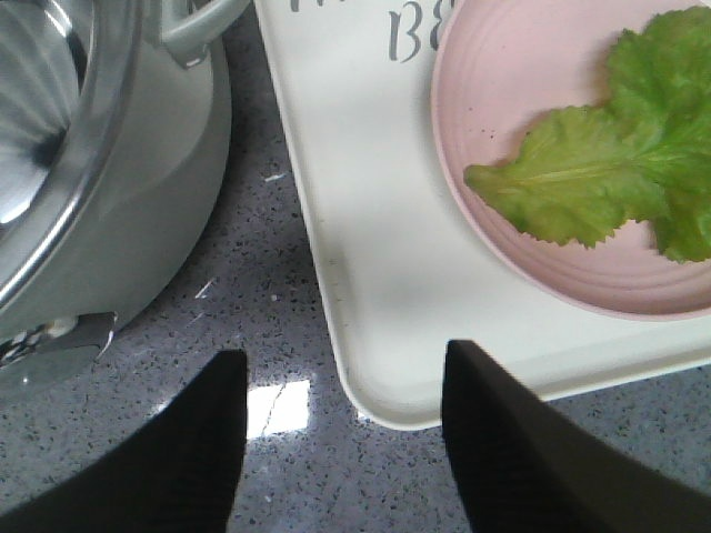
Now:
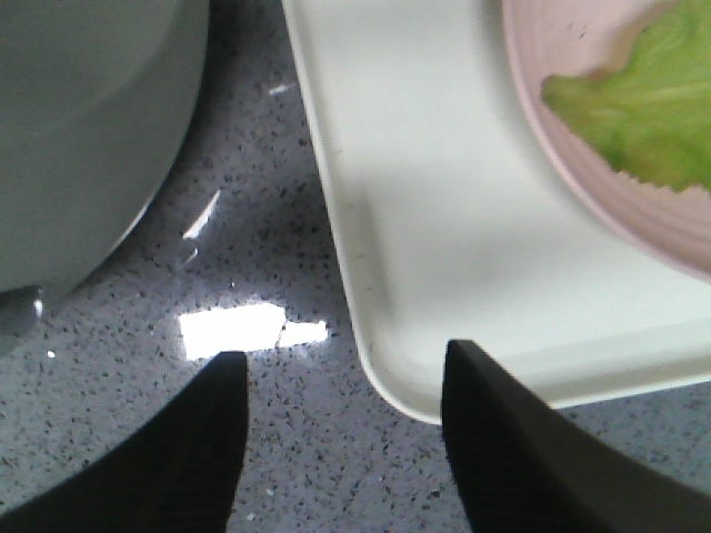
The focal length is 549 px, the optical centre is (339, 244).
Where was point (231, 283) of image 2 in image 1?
[240, 324]
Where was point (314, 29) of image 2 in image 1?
[302, 137]
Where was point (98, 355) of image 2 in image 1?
[133, 386]
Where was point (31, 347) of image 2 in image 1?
[80, 380]
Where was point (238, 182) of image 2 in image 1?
[246, 246]
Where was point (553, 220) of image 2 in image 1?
[482, 269]
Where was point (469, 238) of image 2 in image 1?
[420, 284]
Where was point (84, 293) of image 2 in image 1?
[125, 335]
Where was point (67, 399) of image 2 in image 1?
[106, 423]
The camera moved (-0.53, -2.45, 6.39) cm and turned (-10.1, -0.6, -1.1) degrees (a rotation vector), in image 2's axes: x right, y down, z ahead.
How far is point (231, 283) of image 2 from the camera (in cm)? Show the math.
Same point in image 1: (240, 324)
Lens distortion: small
Without the rotation = (240, 324) rotated by (10.1, 0.6, 1.1) degrees = (246, 225)
Parallax in y = 225 - 283 = -58 px
Pixels from centre = 225 - 244 = -19 px
Depth = (focal length · move down - pixels from centre · move ahead) / parallax = (549 · (-2.45) - (-19) · 6.39) / (-58) = (-1345.05 - (-121.41)) / (-58) = -1223.64 / (-58) = 21.1 cm
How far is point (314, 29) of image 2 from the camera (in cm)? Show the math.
Same point in image 1: (302, 137)
Lens distortion: small
Without the rotation = (302, 137) rotated by (10.1, 0.6, 1.1) degrees = (309, 31)
Parallax in x = 309 - 314 = -5 px, too small to triangulate
Depth by eye ≈ 19.6 cm
